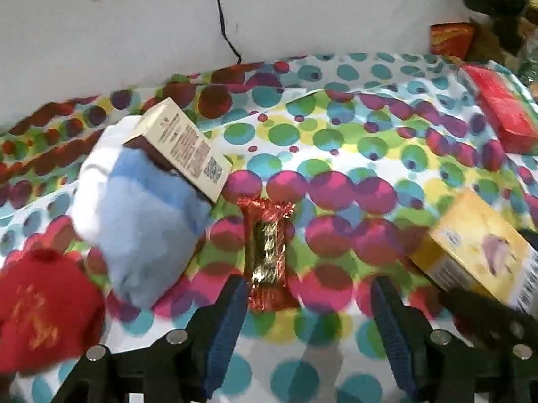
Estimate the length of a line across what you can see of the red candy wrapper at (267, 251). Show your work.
True size ≈ 6.1 cm
Edge pixels: (265, 199), (271, 311)
Size in pixels = √((271 - 265)² + (311 - 199)²) = 112 px
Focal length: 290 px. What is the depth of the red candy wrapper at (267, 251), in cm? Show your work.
Distance from the camera = focal length × true size / size in pixels = 290 × 6.1 / 112 = 15.8 cm
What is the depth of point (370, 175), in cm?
19.6
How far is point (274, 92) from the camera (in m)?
0.219
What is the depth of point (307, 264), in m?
0.160
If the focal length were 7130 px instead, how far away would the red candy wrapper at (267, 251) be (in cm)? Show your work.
Distance from the camera = focal length × true size / size in pixels = 7130 × 6.1 / 112 = 388.3 cm
